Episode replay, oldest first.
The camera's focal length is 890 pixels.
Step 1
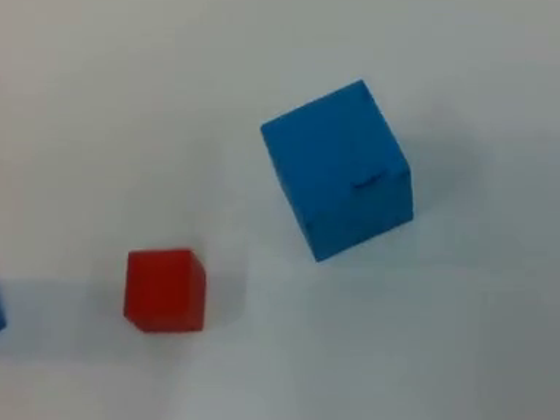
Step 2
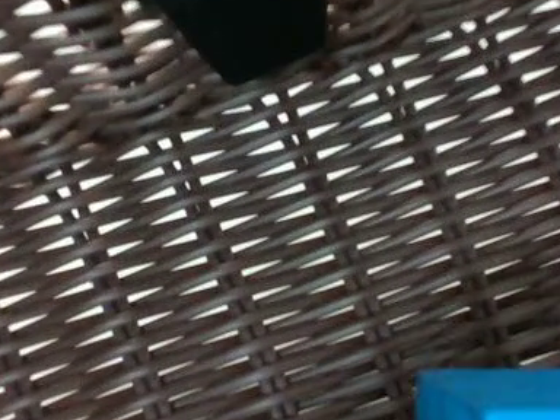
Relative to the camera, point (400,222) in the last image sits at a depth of 181 mm.
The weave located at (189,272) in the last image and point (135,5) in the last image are 52 mm apart.
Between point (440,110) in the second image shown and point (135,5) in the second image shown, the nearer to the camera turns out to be point (135,5) in the second image shown.
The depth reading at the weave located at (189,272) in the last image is 179 mm.
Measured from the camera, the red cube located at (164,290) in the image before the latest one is 384 mm away.
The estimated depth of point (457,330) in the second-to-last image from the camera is 382 mm.
